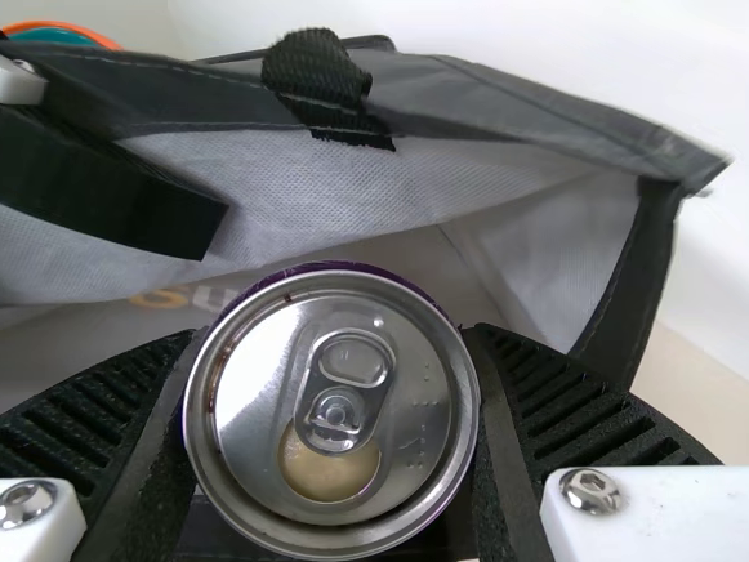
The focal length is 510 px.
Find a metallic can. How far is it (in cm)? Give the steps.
Pixel: (331, 393)
Edge pixels: (266, 545), (399, 279)
Apparent size = sqrt((399 - 266)^2 + (545 - 279)^2) = 297 px
True size: about 5.3 cm
Depth = focal length * true size / apparent size = 510 * 5.3 / 297 = 9.1 cm
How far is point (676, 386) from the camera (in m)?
0.378
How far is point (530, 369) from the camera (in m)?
0.099
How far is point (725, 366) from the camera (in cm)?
38.6
